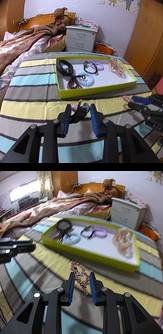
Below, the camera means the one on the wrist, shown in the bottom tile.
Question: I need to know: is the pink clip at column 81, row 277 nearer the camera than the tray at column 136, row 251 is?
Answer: Yes

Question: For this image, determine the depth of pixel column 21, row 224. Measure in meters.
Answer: 0.465 m

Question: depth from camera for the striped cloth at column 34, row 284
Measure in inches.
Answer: 5.6 in

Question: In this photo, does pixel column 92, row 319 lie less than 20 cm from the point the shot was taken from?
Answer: Yes

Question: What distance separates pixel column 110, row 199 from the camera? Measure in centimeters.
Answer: 79.9 cm

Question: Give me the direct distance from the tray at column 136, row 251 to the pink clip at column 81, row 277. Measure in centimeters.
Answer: 15.9 cm

